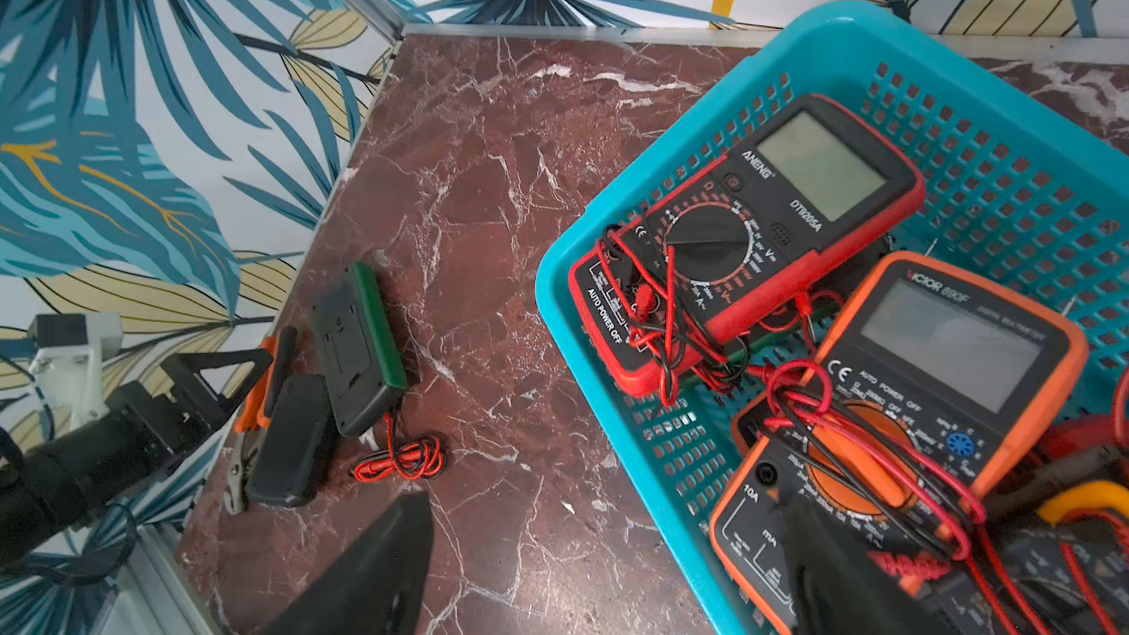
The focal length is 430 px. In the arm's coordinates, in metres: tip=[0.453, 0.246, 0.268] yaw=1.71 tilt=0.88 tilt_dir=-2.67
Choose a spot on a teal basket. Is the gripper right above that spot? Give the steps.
Teal basket: pixel (671, 542)
Where the gripper would land: (722, 468)
Gap right in the picture ≈ -0.019 m
Gap up in the picture ≈ -0.031 m
Picture right, in the arm's axes = (cos(yaw), sin(yaw)) = (cos(1.71), sin(1.71)) = (-0.139, 0.990)
Picture up, in the arm's axes = (-sin(yaw), cos(yaw)) = (-0.990, -0.139)
Move = gap right × picture right + gap up × picture up = -0.019 × (-0.139, 0.990) + (-0.031) × (-0.990, -0.139) = (0.033, -0.015) m
Target = tip + move = (0.453, 0.246) + (0.033, -0.015) = (0.486, 0.231) m
Distance to move = √(0.033² + (-0.015)²) = 0.036 m
Lined up (within 0.02 m)? 0.036 ≥ 0.02, so no
